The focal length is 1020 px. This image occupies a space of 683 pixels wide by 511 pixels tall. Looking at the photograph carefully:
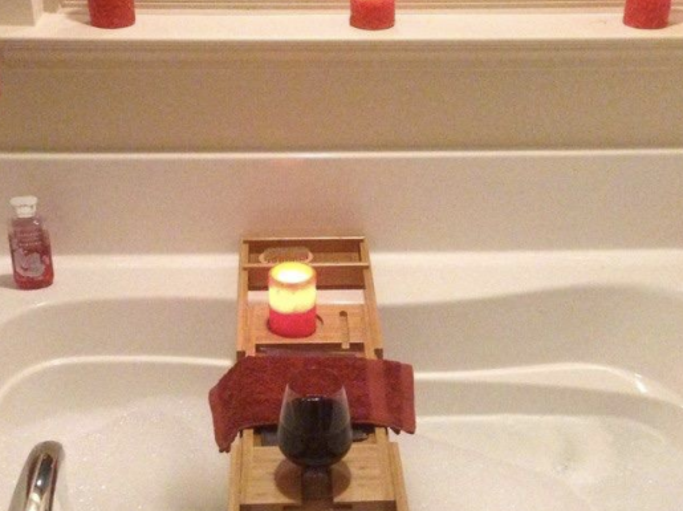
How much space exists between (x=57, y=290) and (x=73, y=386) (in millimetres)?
158

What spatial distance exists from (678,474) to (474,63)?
723 millimetres

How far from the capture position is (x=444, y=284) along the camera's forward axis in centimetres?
169

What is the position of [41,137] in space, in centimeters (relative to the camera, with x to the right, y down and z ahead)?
(-49, -19, 166)

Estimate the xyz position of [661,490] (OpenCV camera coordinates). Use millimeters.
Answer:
(491, 360, 1550)

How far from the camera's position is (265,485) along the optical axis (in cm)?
120

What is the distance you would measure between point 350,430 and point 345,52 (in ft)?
2.16

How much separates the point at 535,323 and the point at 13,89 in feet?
3.04

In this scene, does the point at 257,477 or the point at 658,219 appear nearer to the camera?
the point at 257,477

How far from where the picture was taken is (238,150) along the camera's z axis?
168cm

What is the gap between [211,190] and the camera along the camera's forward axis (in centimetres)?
168

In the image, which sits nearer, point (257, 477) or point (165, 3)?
point (257, 477)

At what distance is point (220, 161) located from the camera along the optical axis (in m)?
1.66

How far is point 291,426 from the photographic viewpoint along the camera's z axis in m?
1.17

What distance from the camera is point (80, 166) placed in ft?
5.41

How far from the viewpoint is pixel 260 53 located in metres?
1.60

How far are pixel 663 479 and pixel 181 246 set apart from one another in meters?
0.87

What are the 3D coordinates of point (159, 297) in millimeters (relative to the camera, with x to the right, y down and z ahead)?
(-292, 68, 1633)

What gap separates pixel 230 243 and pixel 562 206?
1.86 feet

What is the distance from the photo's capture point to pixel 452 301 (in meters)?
1.66

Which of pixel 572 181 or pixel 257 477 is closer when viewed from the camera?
pixel 257 477
